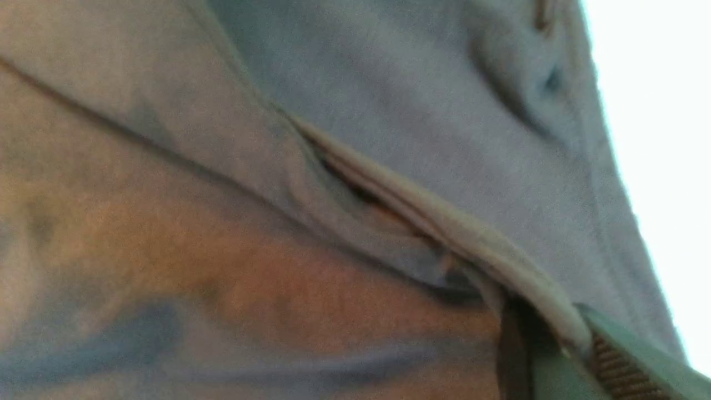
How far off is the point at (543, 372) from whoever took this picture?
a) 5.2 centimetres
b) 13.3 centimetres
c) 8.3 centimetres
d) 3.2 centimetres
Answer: c
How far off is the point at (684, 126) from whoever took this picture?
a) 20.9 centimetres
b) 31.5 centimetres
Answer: a
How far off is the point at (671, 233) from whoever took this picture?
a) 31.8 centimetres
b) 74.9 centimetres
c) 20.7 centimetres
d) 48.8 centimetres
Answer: c
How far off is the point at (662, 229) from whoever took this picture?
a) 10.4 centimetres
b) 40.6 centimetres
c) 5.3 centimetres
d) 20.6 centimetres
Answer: d
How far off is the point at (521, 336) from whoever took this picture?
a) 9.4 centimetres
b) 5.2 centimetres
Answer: a
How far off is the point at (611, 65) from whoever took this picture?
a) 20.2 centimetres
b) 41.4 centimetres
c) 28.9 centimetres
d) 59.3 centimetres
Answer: a
